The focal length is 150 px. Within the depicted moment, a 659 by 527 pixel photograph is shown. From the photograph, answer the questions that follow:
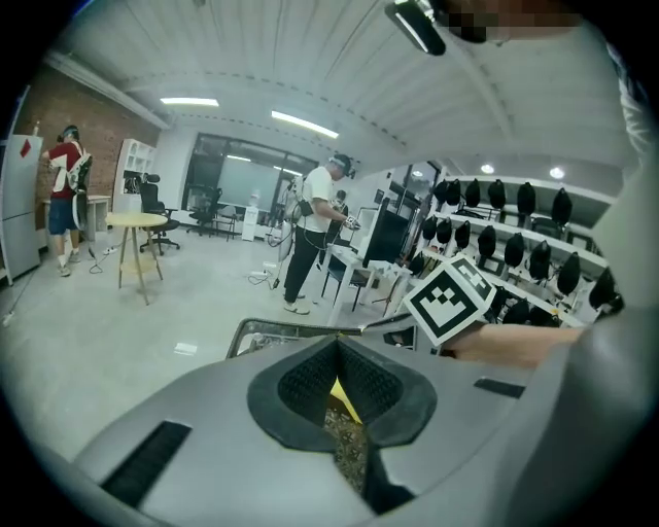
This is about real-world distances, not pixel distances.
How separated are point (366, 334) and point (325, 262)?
149.5 cm

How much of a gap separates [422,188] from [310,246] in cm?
628.7

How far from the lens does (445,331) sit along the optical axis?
5.05 inches

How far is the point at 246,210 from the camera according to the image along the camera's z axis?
341.6 cm

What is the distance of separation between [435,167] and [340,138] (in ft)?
16.245

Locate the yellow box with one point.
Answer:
(342,392)

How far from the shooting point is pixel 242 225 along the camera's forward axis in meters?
3.761

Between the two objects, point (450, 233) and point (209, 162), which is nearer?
point (450, 233)

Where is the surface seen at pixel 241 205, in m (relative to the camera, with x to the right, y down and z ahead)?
(-2.467, -1.536, 3.790)

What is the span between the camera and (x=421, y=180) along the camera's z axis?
5.343 m

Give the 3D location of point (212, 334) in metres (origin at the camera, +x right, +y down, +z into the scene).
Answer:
(-0.923, 0.568, 0.972)

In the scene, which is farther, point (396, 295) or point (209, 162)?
point (209, 162)

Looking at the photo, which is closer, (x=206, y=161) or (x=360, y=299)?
(x=360, y=299)

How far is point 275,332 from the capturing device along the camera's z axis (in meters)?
0.442

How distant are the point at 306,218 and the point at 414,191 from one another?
229.53 inches

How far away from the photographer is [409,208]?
544.8 centimetres

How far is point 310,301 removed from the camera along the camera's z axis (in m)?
1.873

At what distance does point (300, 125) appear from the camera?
2.703 metres
